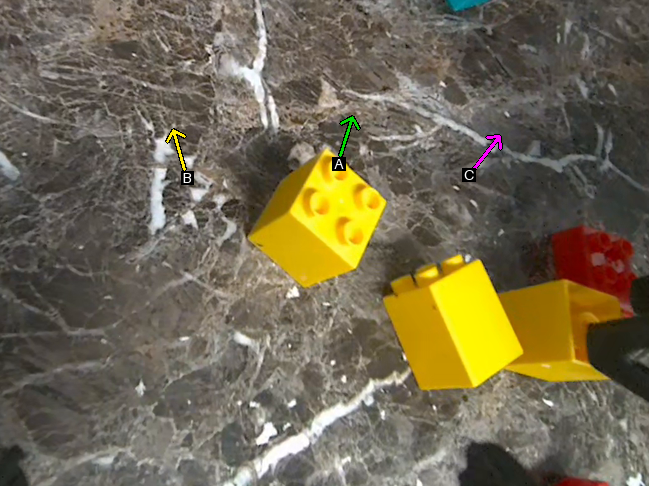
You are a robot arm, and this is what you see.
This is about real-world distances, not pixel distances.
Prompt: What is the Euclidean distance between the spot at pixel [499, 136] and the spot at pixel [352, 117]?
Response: about 98 millimeters

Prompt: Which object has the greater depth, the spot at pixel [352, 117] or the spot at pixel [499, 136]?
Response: the spot at pixel [499, 136]

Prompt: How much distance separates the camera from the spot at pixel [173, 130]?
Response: about 223 millimeters

